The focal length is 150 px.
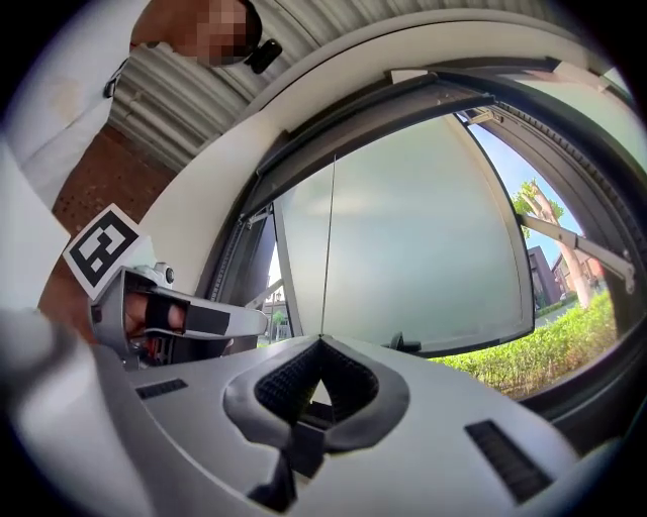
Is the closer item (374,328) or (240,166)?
(374,328)

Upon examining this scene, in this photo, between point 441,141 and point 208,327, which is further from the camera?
point 441,141

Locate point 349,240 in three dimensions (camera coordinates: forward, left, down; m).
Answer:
(0.512, -0.086, -0.062)

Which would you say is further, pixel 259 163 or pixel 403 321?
pixel 259 163

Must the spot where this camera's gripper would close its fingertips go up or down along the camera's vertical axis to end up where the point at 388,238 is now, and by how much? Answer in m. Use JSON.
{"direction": "up", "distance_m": 0.115}

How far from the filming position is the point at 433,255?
1.226 feet

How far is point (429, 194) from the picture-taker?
38.3cm

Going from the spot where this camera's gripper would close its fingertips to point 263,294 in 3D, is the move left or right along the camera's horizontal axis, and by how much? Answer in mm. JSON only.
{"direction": "left", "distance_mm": 213}

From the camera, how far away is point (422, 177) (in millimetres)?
393

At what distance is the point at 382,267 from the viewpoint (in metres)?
0.449

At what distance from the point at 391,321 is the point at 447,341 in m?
0.169

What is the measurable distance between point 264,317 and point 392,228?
43.1cm

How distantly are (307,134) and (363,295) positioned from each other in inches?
24.94

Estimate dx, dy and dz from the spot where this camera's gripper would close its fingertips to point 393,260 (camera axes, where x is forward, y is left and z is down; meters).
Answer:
(0.326, -0.215, -0.050)

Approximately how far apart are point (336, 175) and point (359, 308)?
1.636 ft

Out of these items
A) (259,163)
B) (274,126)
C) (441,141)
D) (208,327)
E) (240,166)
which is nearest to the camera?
(208,327)

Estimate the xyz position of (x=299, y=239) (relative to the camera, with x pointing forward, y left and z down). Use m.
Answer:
(0.618, 0.099, -0.079)

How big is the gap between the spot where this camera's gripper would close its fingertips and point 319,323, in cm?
47.8

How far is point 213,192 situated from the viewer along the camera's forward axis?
49.1cm

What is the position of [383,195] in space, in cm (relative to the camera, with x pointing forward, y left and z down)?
(45.8, -19.5, -20.8)

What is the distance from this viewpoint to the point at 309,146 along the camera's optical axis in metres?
0.515

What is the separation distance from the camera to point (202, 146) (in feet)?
3.358

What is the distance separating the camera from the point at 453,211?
1.133ft

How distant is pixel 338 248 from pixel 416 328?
35.2 centimetres

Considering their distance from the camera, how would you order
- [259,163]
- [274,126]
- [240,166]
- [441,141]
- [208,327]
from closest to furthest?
[208,327] < [441,141] < [240,166] < [259,163] < [274,126]

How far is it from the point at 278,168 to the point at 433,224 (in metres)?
0.626

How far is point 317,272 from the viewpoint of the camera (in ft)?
1.858
